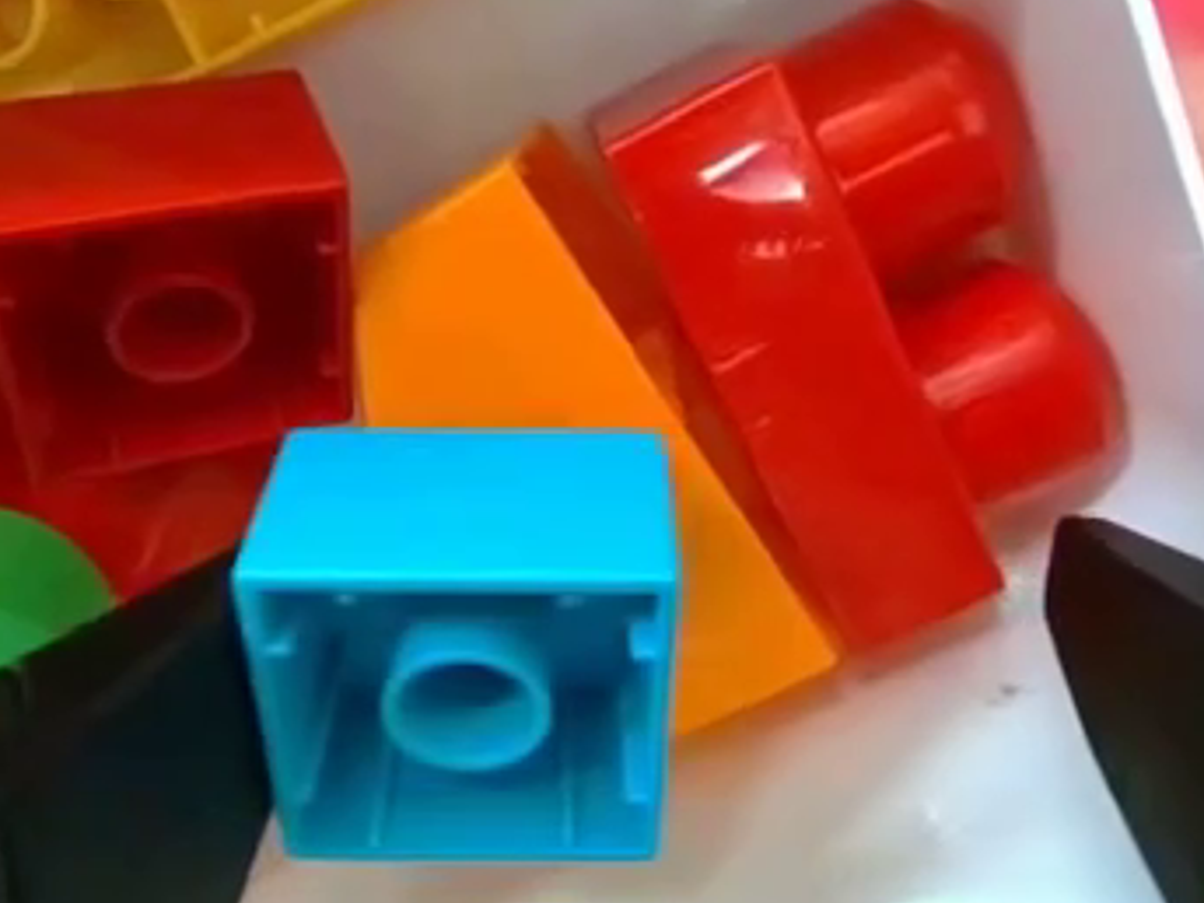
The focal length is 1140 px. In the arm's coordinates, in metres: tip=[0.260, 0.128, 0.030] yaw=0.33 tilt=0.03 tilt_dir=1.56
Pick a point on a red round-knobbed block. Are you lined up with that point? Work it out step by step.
Red round-knobbed block: at (862, 285)
Going straight down, the gripper lands at: (685, 533)
Gap right in the picture ≈ 0.017 m
Gap up in the picture ≈ 0.025 m
Picture right, in the arm's axes = (cos(yaw), sin(yaw)) = (cos(0.33), sin(0.33)) = (0.946, 0.324)
Picture up, in the arm's axes = (-sin(yaw), cos(yaw)) = (-0.324, 0.946)
Move = gap right × picture right + gap up × picture up = 0.017 × (0.946, 0.324) + 0.025 × (-0.324, 0.946) = (0.008, 0.029) m
New position = tip + move = (0.260, 0.128) + (0.008, 0.029) = (0.268, 0.157) m
Distance to move = √(0.008² + 0.029²) = 0.030 m
Lined up (within 0.02 m)? 0.030 ≥ 0.02, so no
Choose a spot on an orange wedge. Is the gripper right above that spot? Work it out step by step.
Orange wedge: at (509, 330)
Going straight down, the gripper lands at: (685, 533)
Gap right in the picture ≈ -0.018 m
Gap up in the picture ≈ 0.021 m
Picture right, in the arm's axes = (cos(yaw), sin(yaw)) = (cos(0.33), sin(0.33)) = (0.946, 0.324)
Picture up, in the arm's axes = (-sin(yaw), cos(yaw)) = (-0.324, 0.946)
Move = gap right × picture right + gap up × picture up = -0.018 × (0.946, 0.324) + 0.021 × (-0.324, 0.946) = (-0.024, 0.014) m
New position = tip + move = (0.260, 0.128) + (-0.024, 0.014) = (0.236, 0.142) m
Distance to move = √((-0.024)² + 0.014²) = 0.028 m
Lined up (within 0.02 m)? 0.028 ≥ 0.02, so no
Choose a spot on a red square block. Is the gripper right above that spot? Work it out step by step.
Red square block: at (145, 271)
Going straight down, the gripper lands at: (685, 533)
Gap right in the picture ≈ -0.051 m
Gap up in the picture ≈ 0.028 m
Picture right, in the arm's axes = (cos(yaw), sin(yaw)) = (cos(0.33), sin(0.33)) = (0.946, 0.324)
Picture up, in the arm's axes = (-sin(yaw), cos(yaw)) = (-0.324, 0.946)
Move = gap right × picture right + gap up × picture up = -0.051 × (0.946, 0.324) + 0.028 × (-0.324, 0.946) = (-0.057, 0.010) m
New position = tip + move = (0.260, 0.128) + (-0.057, 0.010) = (0.203, 0.138) m
Distance to move = √((-0.057)² + 0.010²) = 0.058 m
Lined up (within 0.02 m)? 0.058 ≥ 0.02, so no
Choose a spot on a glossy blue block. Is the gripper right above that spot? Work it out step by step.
Glossy blue block: at (463, 645)
Going straight down, the gripper lands at: (685, 533)
Gap right in the picture ≈ -0.020 m
Gap up in the picture ≈ 0.004 m
Picture right, in the arm's axes = (cos(yaw), sin(yaw)) = (cos(0.33), sin(0.33)) = (0.946, 0.324)
Picture up, in the arm's axes = (-sin(yaw), cos(yaw)) = (-0.324, 0.946)
Move = gap right × picture right + gap up × picture up = -0.020 × (0.946, 0.324) + 0.004 × (-0.324, 0.946) = (-0.020, -0.003) m
New position = tip + move = (0.260, 0.128) + (-0.020, -0.003) = (0.240, 0.125) m
Distance to move = √((-0.020)² + (-0.003)²) = 0.02022 m
Lined up (within 0.02 m)? 0.02022 ≥ 0.02, so no
